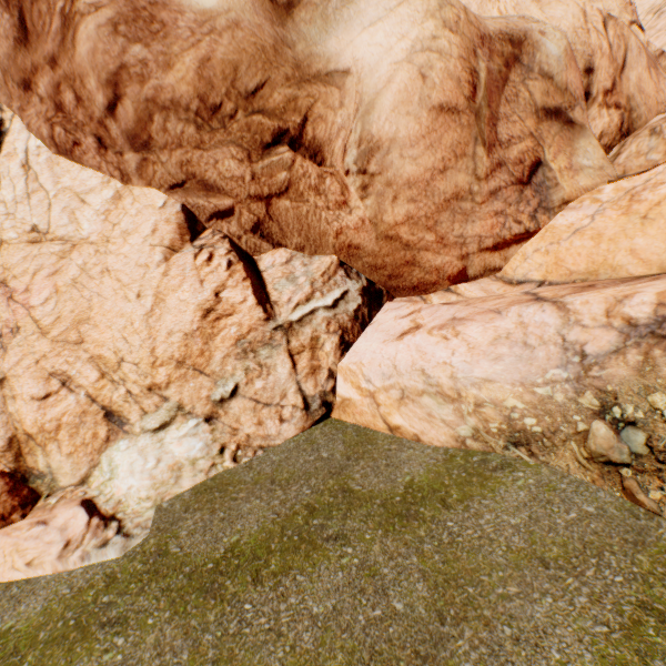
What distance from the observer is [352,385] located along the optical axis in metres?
8.08

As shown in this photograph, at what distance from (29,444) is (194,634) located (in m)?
5.54

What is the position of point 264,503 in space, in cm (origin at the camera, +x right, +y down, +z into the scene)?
(-117, 291, 611)

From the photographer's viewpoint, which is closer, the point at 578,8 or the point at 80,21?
the point at 80,21

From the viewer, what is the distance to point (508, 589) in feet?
14.3

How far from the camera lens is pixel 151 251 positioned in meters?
8.46

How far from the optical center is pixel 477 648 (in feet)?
12.8

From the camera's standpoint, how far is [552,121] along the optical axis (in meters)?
9.70

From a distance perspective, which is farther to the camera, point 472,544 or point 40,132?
point 40,132

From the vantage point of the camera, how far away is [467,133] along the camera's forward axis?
8.16m

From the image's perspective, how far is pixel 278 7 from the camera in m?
8.04

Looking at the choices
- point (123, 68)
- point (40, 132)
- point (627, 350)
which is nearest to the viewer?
point (627, 350)

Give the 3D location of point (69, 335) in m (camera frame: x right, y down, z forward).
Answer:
(-5.93, 0.05, 7.94)

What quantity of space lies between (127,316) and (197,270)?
6.11 feet

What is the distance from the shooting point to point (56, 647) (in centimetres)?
437

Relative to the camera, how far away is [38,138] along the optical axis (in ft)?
30.9

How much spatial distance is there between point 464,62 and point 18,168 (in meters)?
11.5

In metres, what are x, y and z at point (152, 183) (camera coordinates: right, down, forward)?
(-4.72, -3.91, 9.18)

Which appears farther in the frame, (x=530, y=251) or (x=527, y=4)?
(x=527, y=4)

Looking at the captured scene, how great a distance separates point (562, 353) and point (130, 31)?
36.9ft

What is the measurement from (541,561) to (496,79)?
10.4 meters

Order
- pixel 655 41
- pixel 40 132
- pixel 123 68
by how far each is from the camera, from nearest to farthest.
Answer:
pixel 123 68 → pixel 40 132 → pixel 655 41

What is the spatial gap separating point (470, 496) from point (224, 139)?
9.13 m
